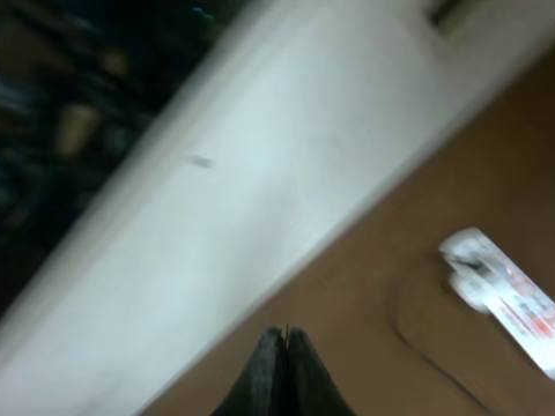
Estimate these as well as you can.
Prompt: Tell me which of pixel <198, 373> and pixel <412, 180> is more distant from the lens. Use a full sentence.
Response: As for pixel <198, 373> and pixel <412, 180>, the farther away is pixel <198, 373>.

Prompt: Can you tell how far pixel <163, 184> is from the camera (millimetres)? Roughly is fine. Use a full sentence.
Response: The estimated depth of pixel <163, 184> from the camera is 567 mm.

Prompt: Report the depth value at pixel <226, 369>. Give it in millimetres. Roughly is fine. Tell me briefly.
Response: Measured from the camera, pixel <226, 369> is 800 mm away.

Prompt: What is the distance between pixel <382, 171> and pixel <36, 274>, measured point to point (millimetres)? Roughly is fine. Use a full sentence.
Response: Taking depth into account, pixel <382, 171> and pixel <36, 274> are 635 mm apart.

